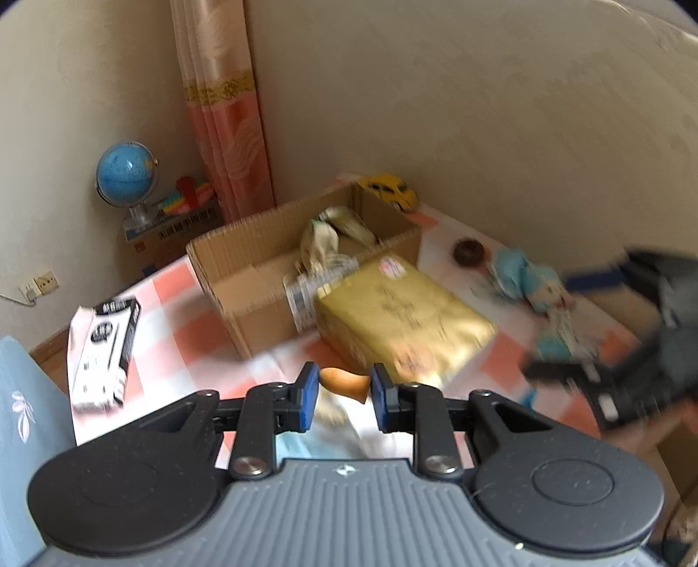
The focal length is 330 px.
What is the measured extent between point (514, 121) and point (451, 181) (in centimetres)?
14.3

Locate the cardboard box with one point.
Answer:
(244, 284)

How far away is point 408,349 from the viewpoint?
23.2 cm

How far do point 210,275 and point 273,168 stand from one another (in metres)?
0.61

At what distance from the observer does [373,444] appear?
197 millimetres

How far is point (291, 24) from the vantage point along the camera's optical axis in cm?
49.4

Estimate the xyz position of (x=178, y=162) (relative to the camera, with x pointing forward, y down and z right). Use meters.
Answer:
(1.019, -0.486, -0.618)

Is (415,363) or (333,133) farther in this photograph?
(333,133)

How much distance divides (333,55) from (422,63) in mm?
200

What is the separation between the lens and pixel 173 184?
1.05 metres

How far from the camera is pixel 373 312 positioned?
0.854ft

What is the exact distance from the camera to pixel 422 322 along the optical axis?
249 mm

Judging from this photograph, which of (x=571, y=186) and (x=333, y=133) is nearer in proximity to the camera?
(x=571, y=186)

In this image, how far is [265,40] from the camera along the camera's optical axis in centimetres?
58.3

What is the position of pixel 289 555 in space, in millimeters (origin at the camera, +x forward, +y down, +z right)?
(36, 39, -8)

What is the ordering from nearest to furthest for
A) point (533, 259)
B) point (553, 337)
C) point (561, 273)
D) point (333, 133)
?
point (553, 337)
point (561, 273)
point (533, 259)
point (333, 133)

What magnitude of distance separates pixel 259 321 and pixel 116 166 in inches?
33.36

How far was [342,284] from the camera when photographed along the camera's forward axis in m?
0.28

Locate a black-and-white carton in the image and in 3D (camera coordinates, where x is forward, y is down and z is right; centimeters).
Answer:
[109,349], at (29.2, 6.4, -26.7)
